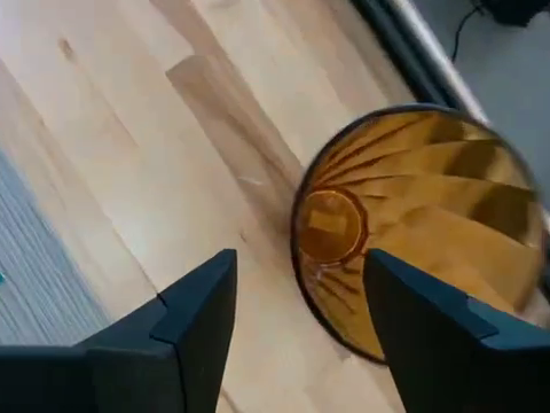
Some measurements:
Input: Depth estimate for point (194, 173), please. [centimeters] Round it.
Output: 27
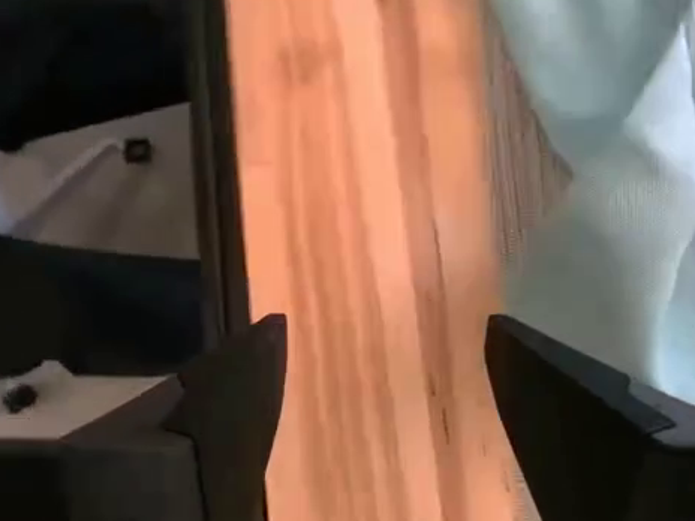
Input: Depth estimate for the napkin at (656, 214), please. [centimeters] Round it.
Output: 13
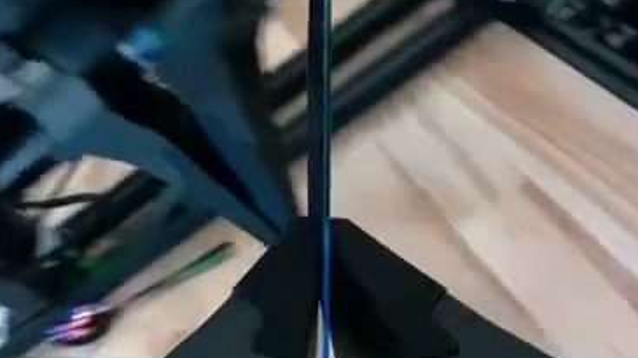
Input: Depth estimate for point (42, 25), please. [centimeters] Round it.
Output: 15
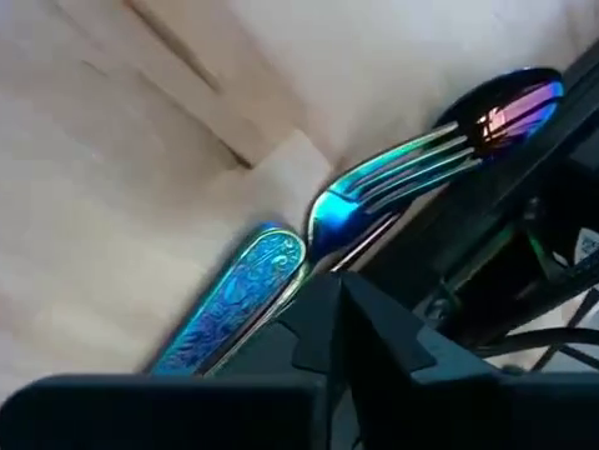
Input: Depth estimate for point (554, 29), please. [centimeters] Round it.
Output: 13
